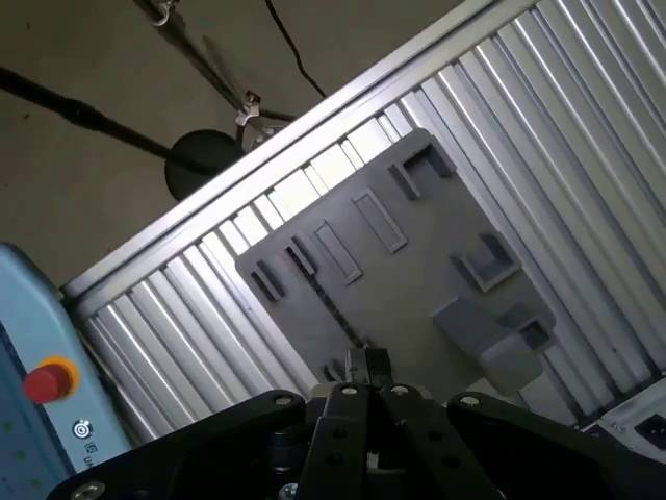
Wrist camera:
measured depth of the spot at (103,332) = 37.8 cm.
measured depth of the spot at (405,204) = 35.8 cm.
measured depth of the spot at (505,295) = 36.4 cm.
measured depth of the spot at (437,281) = 36.3 cm.
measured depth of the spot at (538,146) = 36.1 cm.
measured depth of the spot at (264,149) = 36.3 cm.
